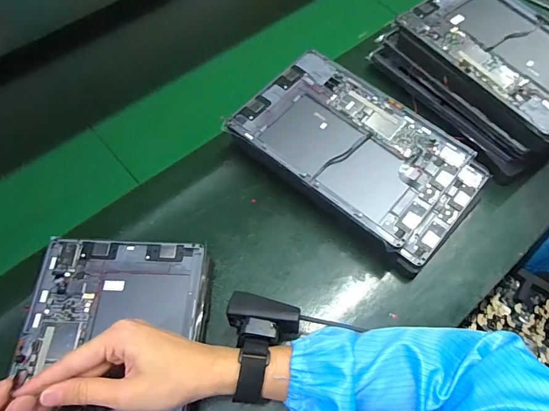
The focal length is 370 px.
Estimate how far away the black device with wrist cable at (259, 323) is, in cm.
34.9
